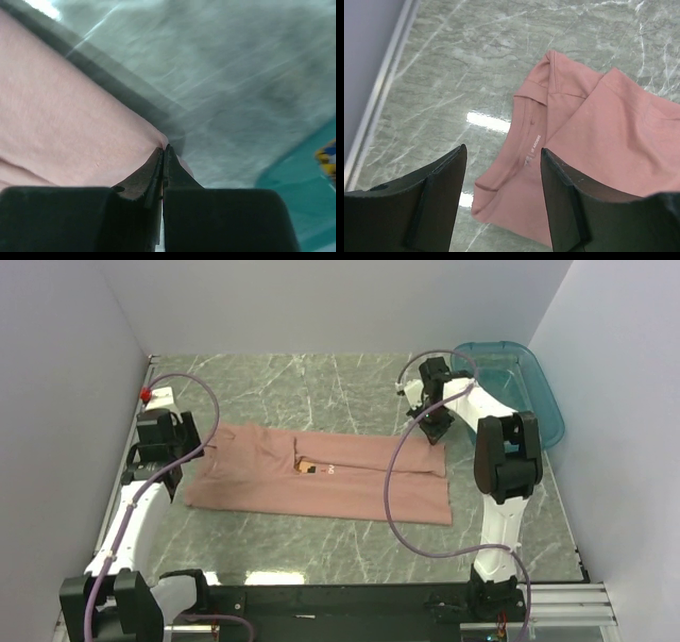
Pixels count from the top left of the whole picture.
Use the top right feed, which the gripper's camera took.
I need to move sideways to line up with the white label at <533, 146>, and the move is 3.5 cm to the right.
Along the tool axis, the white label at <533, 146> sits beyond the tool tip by 8.1 cm.
